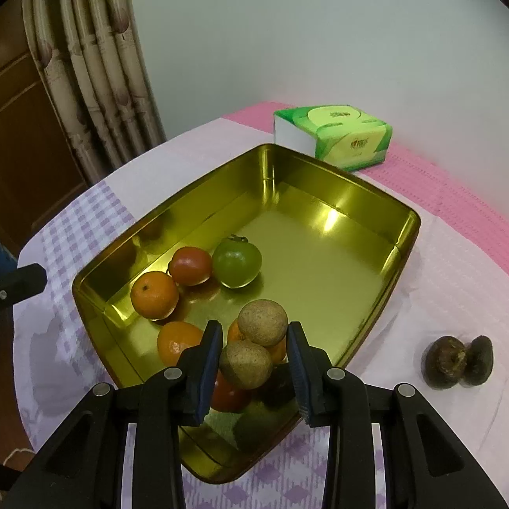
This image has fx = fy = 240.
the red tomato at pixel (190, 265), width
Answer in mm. Just about 35 mm.
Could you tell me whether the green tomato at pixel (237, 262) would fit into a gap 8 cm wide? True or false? true
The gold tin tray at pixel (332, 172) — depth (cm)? 20.4 cm or so.
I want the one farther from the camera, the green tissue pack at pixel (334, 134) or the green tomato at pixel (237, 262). The more distant is the green tissue pack.
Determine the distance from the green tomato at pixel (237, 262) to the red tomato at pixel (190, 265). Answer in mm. That's roughly 35 mm.
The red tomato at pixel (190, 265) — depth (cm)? It's about 17.7 cm away.
